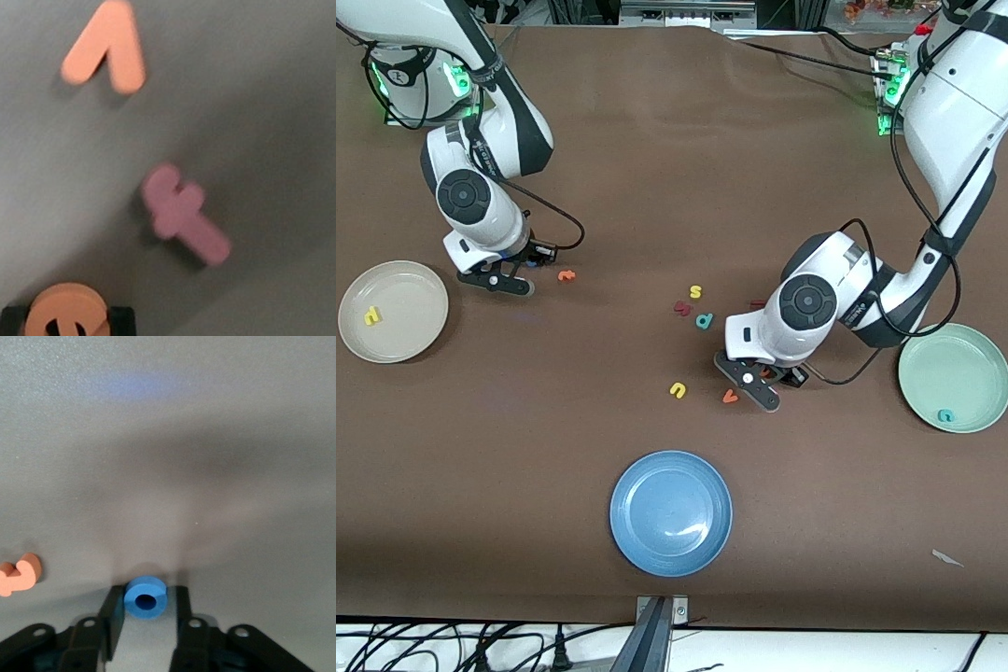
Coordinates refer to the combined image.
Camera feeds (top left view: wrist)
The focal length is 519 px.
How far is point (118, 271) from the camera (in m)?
0.158
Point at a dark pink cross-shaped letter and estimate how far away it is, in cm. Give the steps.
Pixel: (186, 216)
Edge pixels: (154, 232), (200, 208)
Apparent span = √((200 − 154)² + (232 − 208)²) = 52 px
Real span ≈ 1.5 cm
Depth = focal length × real span / apparent span = 519 × 1.5 / 52 = 15.0 cm
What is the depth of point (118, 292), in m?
0.159
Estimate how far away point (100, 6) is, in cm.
14.0
